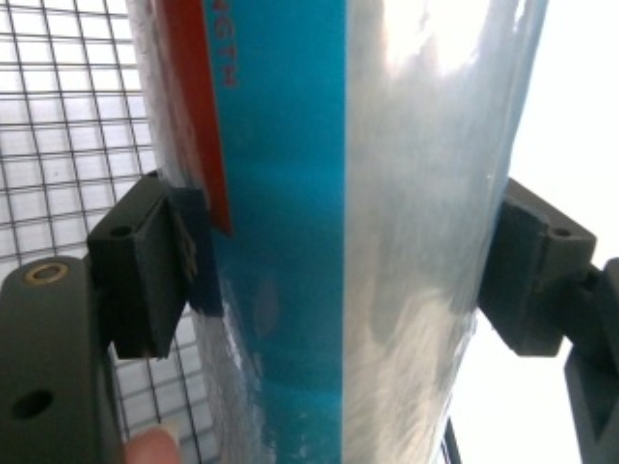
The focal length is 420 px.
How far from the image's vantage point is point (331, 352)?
0.073m

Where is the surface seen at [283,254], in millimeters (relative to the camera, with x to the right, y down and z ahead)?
(-4, 3, 63)

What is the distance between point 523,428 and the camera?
27.5cm

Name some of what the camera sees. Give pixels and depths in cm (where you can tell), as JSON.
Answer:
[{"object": "basket mesh", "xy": [6, 145]}, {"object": "roll", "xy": [345, 240], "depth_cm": 6.2}]

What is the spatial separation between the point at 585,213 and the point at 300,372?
0.357 m

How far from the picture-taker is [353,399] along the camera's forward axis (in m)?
0.078

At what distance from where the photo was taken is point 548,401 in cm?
29.2

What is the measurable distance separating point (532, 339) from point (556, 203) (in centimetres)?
28.6

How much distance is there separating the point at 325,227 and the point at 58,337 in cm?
4.3

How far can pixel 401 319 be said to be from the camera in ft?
0.241

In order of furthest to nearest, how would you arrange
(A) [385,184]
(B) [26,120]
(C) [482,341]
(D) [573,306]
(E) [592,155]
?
(E) [592,155] > (C) [482,341] > (B) [26,120] > (D) [573,306] > (A) [385,184]

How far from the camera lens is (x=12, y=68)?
0.163 meters

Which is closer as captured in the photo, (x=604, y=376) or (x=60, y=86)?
(x=604, y=376)

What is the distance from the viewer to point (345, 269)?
6.5 cm

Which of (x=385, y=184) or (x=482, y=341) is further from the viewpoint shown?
(x=482, y=341)

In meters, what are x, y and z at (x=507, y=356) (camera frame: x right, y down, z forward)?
(0.131, 0.082, 0.279)

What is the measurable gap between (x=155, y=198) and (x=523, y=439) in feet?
0.952

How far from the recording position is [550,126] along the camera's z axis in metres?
0.344
